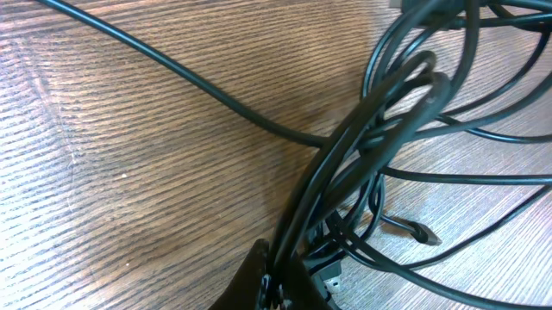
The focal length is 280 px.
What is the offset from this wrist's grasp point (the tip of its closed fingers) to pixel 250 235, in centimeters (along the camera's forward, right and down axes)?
(3.2, -1.1, 0.2)

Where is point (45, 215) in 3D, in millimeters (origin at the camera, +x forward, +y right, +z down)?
(91, -76, 20)

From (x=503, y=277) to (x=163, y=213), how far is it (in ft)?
0.962

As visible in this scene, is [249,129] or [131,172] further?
[249,129]

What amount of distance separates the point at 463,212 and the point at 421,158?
0.224 ft

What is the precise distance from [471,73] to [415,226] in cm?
13.1

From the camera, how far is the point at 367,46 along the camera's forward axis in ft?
0.527

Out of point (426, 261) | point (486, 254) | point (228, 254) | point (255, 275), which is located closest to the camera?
point (255, 275)

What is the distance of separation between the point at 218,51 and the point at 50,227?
0.089 meters

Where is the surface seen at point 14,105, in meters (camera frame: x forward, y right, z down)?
(0.087, -0.082, -0.016)

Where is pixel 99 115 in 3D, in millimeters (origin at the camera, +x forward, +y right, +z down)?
(98, -62, -14)

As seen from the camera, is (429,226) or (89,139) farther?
(429,226)

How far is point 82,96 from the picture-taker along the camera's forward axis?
0.095 meters

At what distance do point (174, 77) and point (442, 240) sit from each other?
0.205m

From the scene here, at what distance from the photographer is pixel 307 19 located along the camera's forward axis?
14.0 centimetres

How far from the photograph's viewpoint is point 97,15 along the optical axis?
97mm

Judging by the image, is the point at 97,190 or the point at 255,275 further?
the point at 97,190

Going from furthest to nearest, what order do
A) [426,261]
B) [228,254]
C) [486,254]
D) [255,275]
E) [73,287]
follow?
[486,254], [426,261], [228,254], [73,287], [255,275]

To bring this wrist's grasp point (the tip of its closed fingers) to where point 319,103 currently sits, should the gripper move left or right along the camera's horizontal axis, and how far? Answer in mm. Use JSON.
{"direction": "right", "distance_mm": 23}

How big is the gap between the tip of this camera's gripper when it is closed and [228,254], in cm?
3.4

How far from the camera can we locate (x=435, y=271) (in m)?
0.196

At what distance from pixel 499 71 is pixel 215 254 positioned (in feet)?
0.894

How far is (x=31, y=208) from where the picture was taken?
0.293 feet

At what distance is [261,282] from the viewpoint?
6.6cm

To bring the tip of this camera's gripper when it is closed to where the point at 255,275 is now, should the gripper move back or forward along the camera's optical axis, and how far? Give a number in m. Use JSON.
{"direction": "back", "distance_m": 0.027}

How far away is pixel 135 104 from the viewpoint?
0.340 ft

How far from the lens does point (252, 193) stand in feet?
0.416
